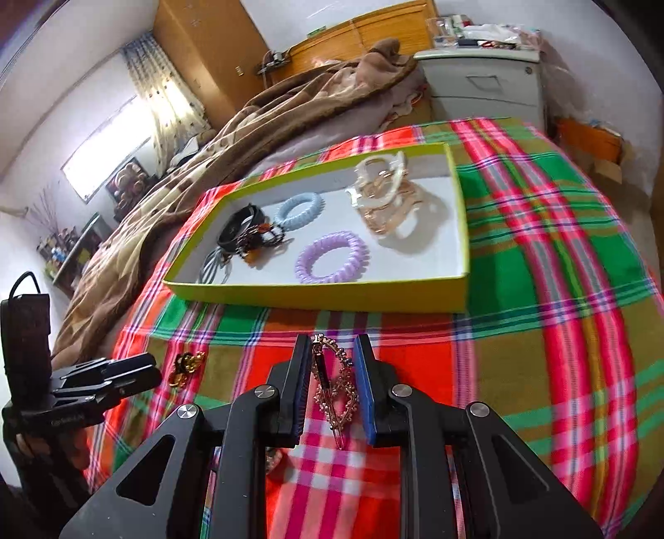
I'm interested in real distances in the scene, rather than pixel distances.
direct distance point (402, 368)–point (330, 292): 2 inches.
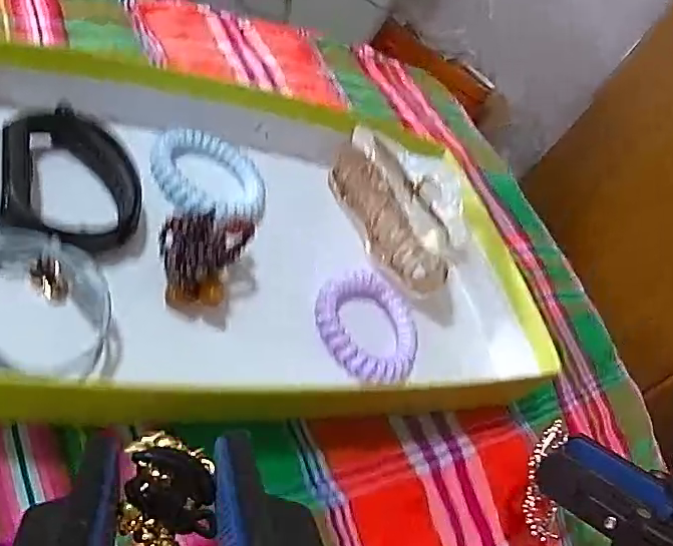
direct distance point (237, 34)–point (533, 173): 52 inches.
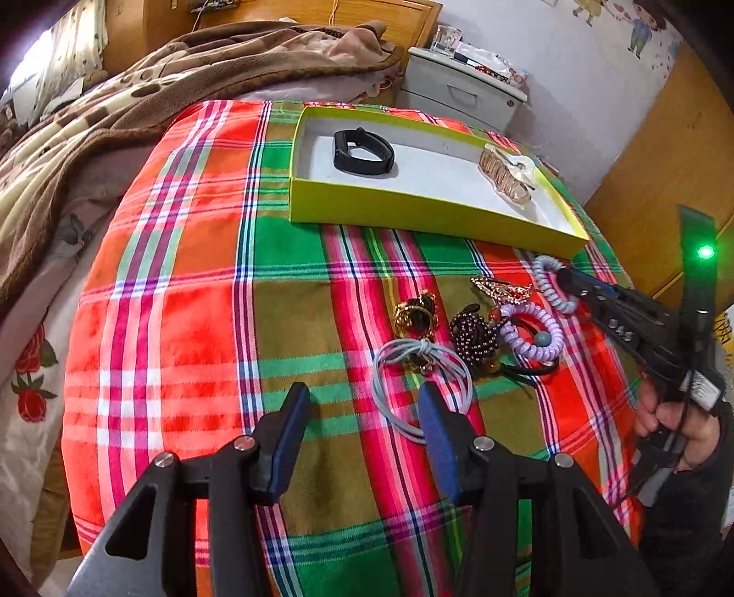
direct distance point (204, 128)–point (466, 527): 16 inches.
